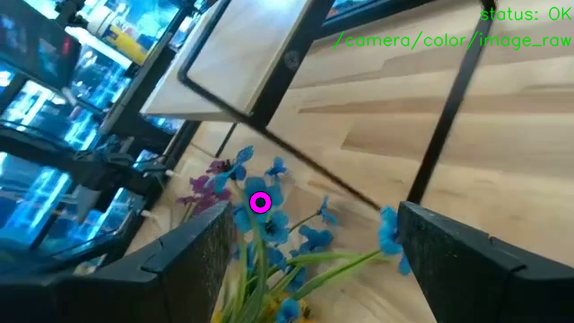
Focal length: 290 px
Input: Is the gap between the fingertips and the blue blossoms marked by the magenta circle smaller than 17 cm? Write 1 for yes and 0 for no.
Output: 1
